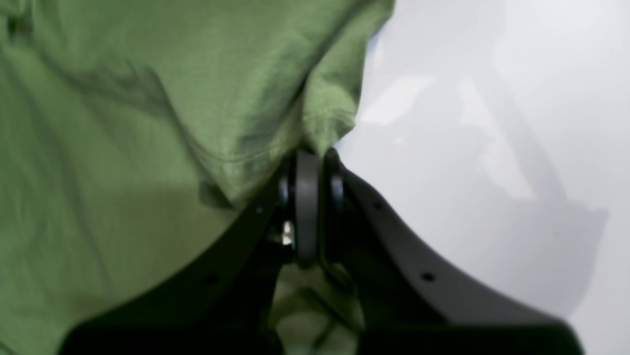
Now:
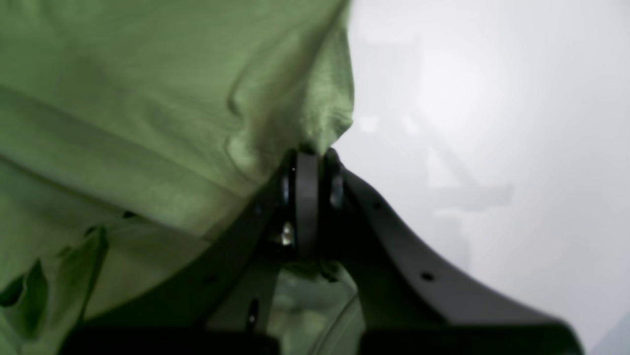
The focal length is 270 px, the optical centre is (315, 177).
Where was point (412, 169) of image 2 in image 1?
[544, 245]
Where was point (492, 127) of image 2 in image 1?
out of view
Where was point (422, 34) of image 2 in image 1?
[546, 39]
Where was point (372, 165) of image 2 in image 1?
[479, 246]
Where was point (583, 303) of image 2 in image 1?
out of view
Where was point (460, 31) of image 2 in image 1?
[618, 18]
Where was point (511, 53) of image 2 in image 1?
out of view
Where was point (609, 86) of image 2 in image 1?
out of view
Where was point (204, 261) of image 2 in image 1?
on the gripper
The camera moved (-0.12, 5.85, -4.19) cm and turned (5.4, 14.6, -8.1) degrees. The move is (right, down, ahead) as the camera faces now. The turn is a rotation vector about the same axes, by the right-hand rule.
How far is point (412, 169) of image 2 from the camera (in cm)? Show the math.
In image 1: (544, 245)
Lens distortion: small
Without the rotation = (544, 245) rotated by (-5.4, -14.6, 8.1) degrees = (439, 284)
Shift in y = 284 - 169 = 115 px
Pixels from centre = 284 - 177 = 107 px
Depth = (focal length * move down - pixels from centre * move ahead) / shift = (270 * 5.85 - 107 * (-4.19)) / 115 = (1579.5 - (-448.33)) / 115 = 2027.83 / 115 = 17.6 cm
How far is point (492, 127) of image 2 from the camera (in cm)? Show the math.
In image 1: out of view, so can't triangulate
Depth ≈ 17.7 cm
